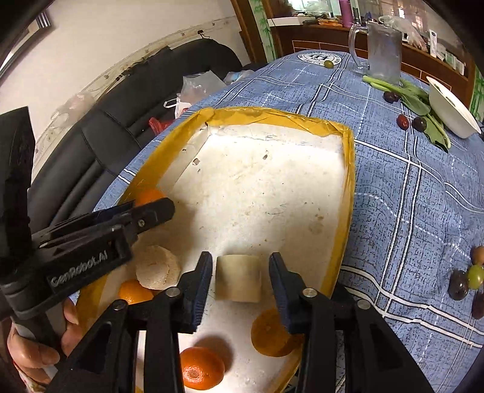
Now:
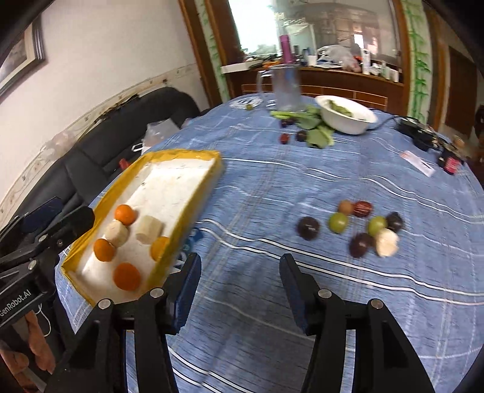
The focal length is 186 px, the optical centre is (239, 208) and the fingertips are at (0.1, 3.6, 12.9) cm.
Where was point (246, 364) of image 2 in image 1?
out of view
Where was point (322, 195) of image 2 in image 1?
[467, 234]
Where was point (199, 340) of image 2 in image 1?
out of view
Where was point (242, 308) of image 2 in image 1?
out of view
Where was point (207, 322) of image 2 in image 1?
out of view
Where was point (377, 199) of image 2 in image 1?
out of view
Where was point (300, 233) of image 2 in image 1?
[452, 291]
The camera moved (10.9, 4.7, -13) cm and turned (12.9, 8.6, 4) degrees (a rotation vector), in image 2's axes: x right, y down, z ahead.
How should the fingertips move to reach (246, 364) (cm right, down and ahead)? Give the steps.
In image 1: out of view, so can't triangulate
Depth ≈ 12.1 cm
Right of the camera ≈ 0.7 cm
Down from the camera ≈ 13.8 cm
Offset = (right, down, depth) − fingertips = (0.7, 13.8, 12.1) − (0.1, 3.6, 12.9) = (0.6, 10.2, -0.8) cm
Between the fingers? no
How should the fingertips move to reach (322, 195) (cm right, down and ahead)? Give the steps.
In image 1: (467, 234)
Lens distortion: too large to triangulate
Depth ≈ 23.5 cm
Right of the camera ≈ 11.4 cm
Down from the camera ≈ -1.8 cm
Offset = (right, down, depth) − fingertips = (11.4, -1.8, 23.5) − (0.1, 3.6, 12.9) = (11.3, -5.4, 10.6) cm
Between the fingers? no
